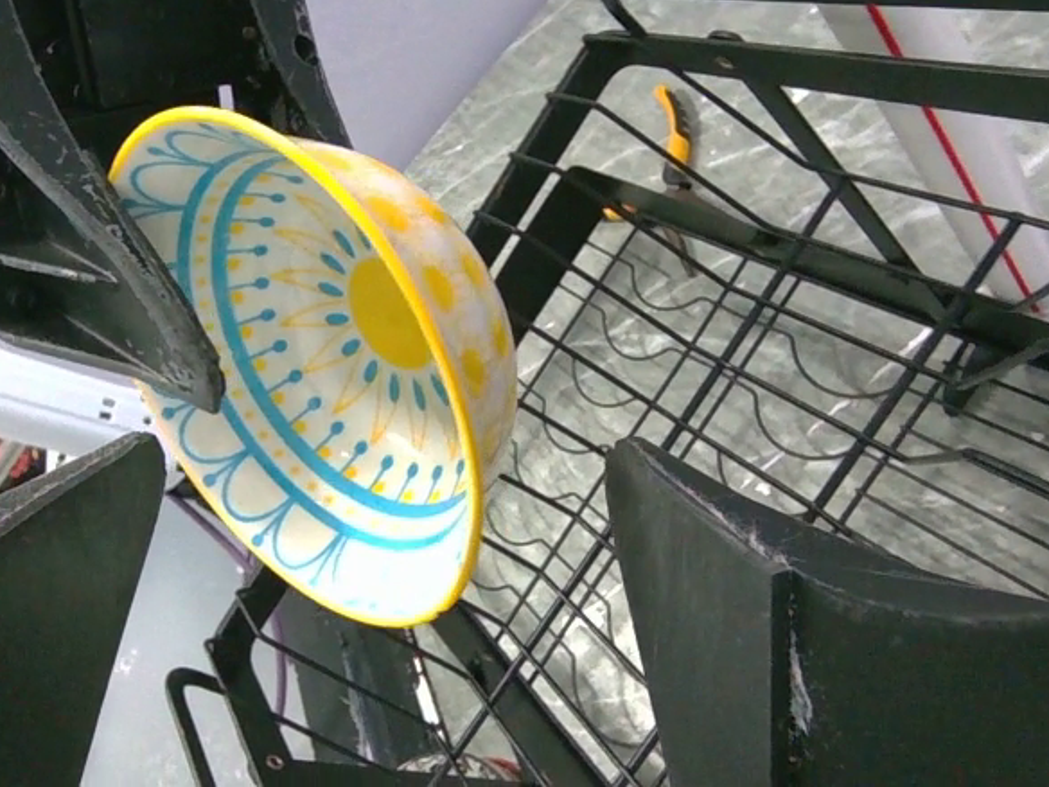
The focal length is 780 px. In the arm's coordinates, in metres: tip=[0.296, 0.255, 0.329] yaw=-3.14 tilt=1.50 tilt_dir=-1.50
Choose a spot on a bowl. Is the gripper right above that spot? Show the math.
Bowl: at (340, 462)
Going straight down, the gripper lands at: (914, 691)
Offset right in the image ≈ -0.051 m
Offset up in the image ≈ 0.026 m
Image right, in the arm's axes = (cos(yaw), sin(yaw)) = (cos(-3.14), sin(-3.14)) = (-1.000, -0.002)
Image up, in the arm's axes = (-sin(yaw), cos(yaw)) = (0.002, -1.000)
Move = offset right * image right + offset up * image up = -0.051 * (-1.000, -0.002) + 0.026 * (0.002, -1.000) = (0.051, -0.026) m
Goal = tip + move = (0.296, 0.255) + (0.051, -0.026) = (0.347, 0.229) m
Distance to move = sqrt(0.051^2 + (-0.026)^2) = 0.057 m
Lined up (within 0.02 m)? 0.057 >= 0.02, so no
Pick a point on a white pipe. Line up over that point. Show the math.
White pipe: at (958, 148)
Going straight down, the gripper lands at: (914, 691)
Offset right in the image ≈ 0.104 m
Offset up in the image ≈ 0.111 m
Image right, in the arm's axes = (cos(yaw), sin(yaw)) = (cos(-3.14), sin(-3.14)) = (-1.000, -0.002)
Image up, in the arm's axes = (-sin(yaw), cos(yaw)) = (0.002, -1.000)
Move = offset right * image right + offset up * image up = 0.104 * (-1.000, -0.002) + 0.111 * (0.002, -1.000) = (-0.104, -0.111) m
Goal = tip + move = (0.296, 0.255) + (-0.104, -0.111) = (0.192, 0.144) m
Distance to move = sqrt((-0.104)^2 + (-0.111)^2) = 0.152 m
Lined up before the move (within 0.02 m)? 0.152 >= 0.02, so no
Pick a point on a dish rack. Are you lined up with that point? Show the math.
Dish rack: at (830, 365)
Going straight down, the gripper lands at: (914, 691)
Offset right in the image ≈ 0.012 m (as if seen from straight overhead; perspective puts the point's pixel left of the landing spot)
Offset up in the image ≈ 0.162 m
Image right, in the arm's axes = (cos(yaw), sin(yaw)) = (cos(-3.14), sin(-3.14)) = (-1.000, -0.002)
Image up, in the arm's axes = (-sin(yaw), cos(yaw)) = (0.002, -1.000)
Move = offset right * image right + offset up * image up = 0.012 * (-1.000, -0.002) + 0.162 * (0.002, -1.000) = (-0.012, -0.162) m
Goal = tip + move = (0.296, 0.255) + (-0.012, -0.162) = (0.284, 0.093) m
Distance to move = sqrt((-0.012)^2 + (-0.162)^2) = 0.162 m
Lined up (within 0.02 m)? 0.162 >= 0.02, so no
